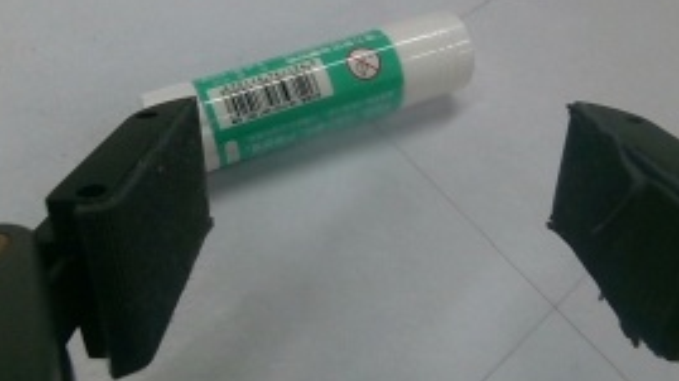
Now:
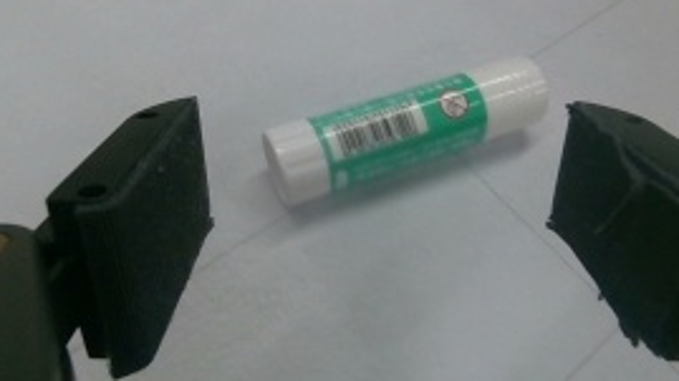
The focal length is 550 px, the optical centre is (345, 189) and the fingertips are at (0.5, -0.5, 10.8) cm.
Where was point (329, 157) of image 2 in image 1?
[214, 125]
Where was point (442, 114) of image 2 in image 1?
[350, 75]
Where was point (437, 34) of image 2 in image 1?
out of view
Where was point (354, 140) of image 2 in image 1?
[245, 105]
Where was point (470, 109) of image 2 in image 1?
[383, 70]
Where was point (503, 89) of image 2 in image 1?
[423, 49]
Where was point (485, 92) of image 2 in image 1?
[402, 51]
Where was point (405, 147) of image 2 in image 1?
[305, 113]
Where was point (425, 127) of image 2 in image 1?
[329, 90]
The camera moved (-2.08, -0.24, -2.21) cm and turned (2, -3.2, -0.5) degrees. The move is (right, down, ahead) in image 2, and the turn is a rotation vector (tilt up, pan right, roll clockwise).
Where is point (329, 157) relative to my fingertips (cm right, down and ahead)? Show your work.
Same point in image 1: (214, 125)
Lens distortion: small
With the camera's turn undone = (214, 125) rotated by (-2, 3.2, 0.5) degrees = (247, 144)
Disparity in x = 247 − 329 = -82 px
Pixels from centre = 247 − 345 = -98 px
Depth = (focal length × move right − pixels from centre × move ahead) / disparity = (550 × (-2.08) − (-98) × (-2.21)) / (-82) = (-1144 − 216.58) / (-82) = -1360.58 / (-82) = 16.6 cm
Right of the camera = (x − centre x) × depth / focal length = (329 − 345) × 16.6 / 550 = -0.5 cm
Down from the camera = (y − centre y) × depth / focal length = (157 − 189) × 16.6 / 550 = -1.0 cm
Offset = (right, down, depth) − fingertips = (-0.5, -1.0, 16.6) − (0.5, -0.5, 10.8) = (-1.0, -0.5, 5.8) cm
Is that point where the fingertips would close? no
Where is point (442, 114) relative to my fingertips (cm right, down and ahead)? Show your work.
Same point in image 1: (350, 75)
Lens distortion: small
With the camera's turn undone = (350, 75) rotated by (-2, 3.2, 0.5) degrees = (382, 95)
Disparity in x = 382 − 442 = -60 px
Pixels from centre = 382 − 345 = 37 px
Depth = (focal length × move right − pixels from centre × move ahead) / disparity = (550 × (-2.08) − 37 × (-2.21)) / (-60) = (-1144 − (-81.77)) / (-60) = -1062.23 / (-60) = 17.7 cm
Right of the camera = (x − centre x) × depth / focal length = (442 − 345) × 17.7 / 550 = 3.1 cm
Down from the camera = (y − centre y) × depth / focal length = (114 − 189) × 17.7 / 550 = -2.4 cm
Offset = (right, down, depth) − fingertips = (3.1, -2.4, 17.7) − (0.5, -0.5, 10.8) = (2.6, -1.9, 6.9) cm
Is that point where the fingertips would close? no
